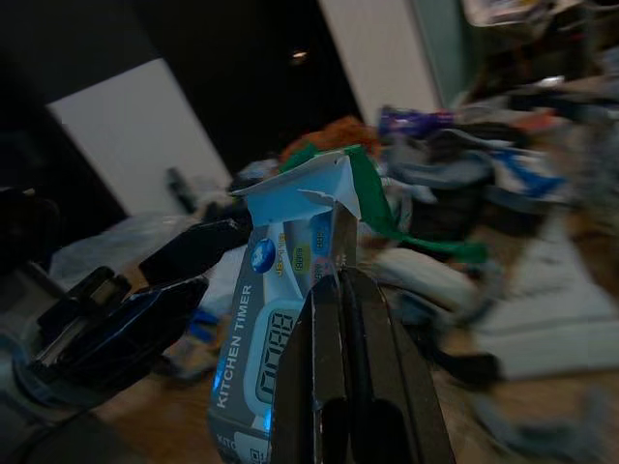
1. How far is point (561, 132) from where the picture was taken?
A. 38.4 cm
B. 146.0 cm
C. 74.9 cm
A
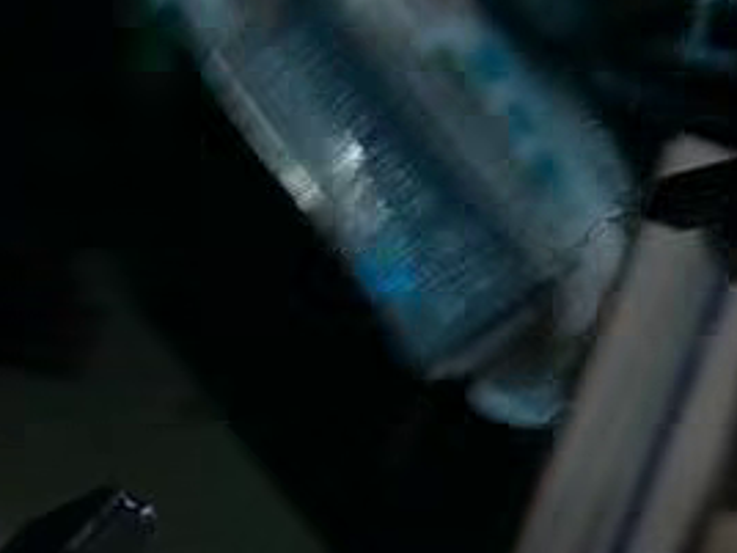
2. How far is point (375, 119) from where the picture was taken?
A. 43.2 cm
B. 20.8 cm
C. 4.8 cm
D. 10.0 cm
B
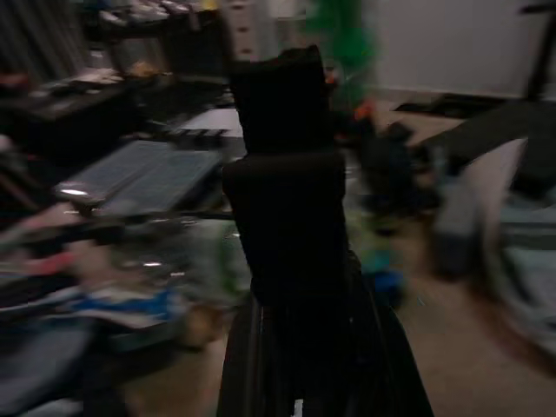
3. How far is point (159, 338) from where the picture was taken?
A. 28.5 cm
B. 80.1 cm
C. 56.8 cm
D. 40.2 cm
A
